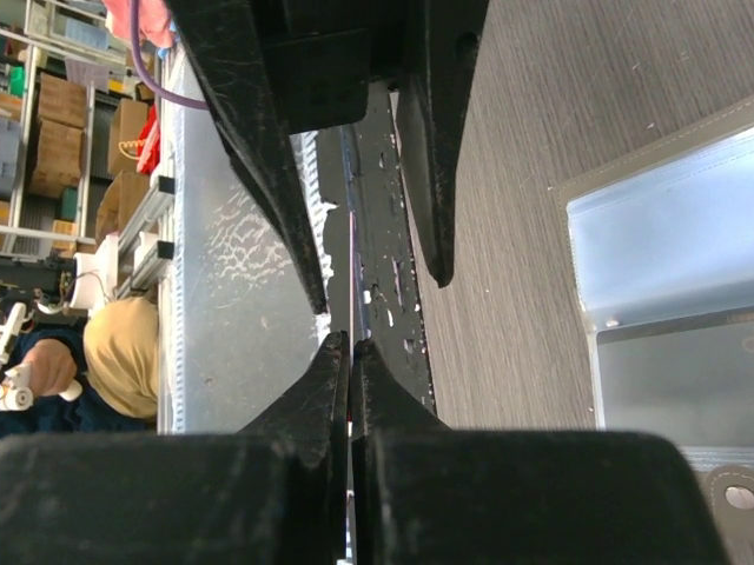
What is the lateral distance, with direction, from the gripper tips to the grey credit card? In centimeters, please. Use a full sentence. The side offset from the fingertips to the grey credit card works out to 14.7 centimeters right.
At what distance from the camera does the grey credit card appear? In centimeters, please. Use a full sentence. Along the camera's viewing axis, the grey credit card is 20.3 centimeters out.
